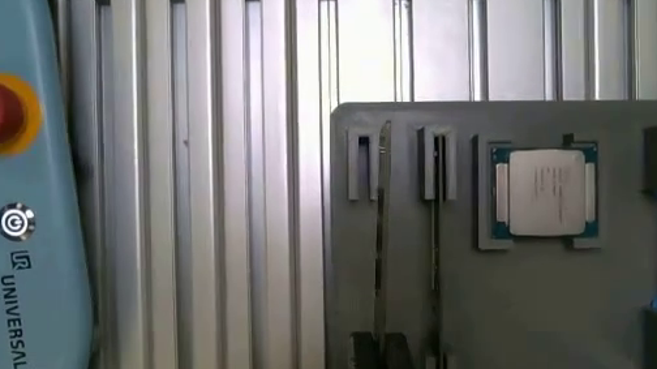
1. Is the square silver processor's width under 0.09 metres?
yes
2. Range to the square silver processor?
roughly 0.251 metres
